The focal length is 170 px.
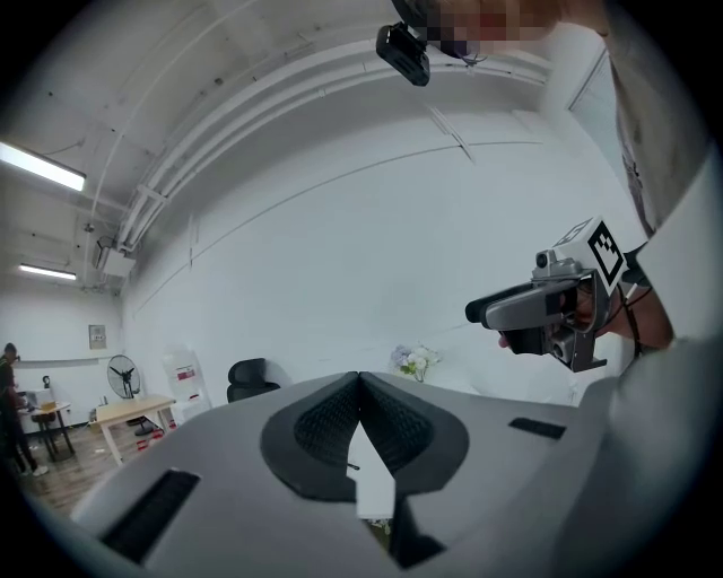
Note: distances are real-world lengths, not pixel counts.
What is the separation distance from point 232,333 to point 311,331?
670 millimetres

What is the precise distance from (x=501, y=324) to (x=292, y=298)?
98.5 centimetres

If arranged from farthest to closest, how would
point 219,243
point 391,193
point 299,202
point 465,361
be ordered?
point 219,243 > point 299,202 > point 391,193 > point 465,361

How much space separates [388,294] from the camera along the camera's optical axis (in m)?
0.843

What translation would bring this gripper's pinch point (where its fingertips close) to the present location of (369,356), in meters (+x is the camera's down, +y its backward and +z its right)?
(0.282, -0.721, 0.034)

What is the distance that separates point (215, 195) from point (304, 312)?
60.48 inches

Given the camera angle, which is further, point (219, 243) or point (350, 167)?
point (219, 243)

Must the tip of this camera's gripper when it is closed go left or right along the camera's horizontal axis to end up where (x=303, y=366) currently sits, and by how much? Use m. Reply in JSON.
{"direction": "left", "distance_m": 0.344}

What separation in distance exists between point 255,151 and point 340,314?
1682mm

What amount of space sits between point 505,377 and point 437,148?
140.3 cm

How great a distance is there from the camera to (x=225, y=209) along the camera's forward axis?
3.802ft

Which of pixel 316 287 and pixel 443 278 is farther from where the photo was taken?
pixel 316 287

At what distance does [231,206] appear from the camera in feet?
3.758

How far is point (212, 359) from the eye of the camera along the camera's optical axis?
42.20 inches

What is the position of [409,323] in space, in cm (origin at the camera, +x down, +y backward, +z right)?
(16.3, -80.9, 23.4)

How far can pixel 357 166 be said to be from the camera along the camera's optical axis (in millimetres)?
946

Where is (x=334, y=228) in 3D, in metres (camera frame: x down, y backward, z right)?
(-0.352, -0.934, -0.152)

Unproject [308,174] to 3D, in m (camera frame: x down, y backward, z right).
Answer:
(-0.797, -1.012, -0.361)

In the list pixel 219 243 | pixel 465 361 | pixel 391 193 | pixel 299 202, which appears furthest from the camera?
pixel 219 243

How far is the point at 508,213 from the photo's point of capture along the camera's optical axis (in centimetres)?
74.1

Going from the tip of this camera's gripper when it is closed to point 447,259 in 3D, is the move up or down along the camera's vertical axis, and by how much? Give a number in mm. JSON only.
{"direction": "up", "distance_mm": 211}

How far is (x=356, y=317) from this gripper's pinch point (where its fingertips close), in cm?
76.1

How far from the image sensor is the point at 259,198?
3.551ft

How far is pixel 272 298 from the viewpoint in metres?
0.983

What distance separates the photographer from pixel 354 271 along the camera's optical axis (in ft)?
2.917

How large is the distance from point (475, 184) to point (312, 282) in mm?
1107
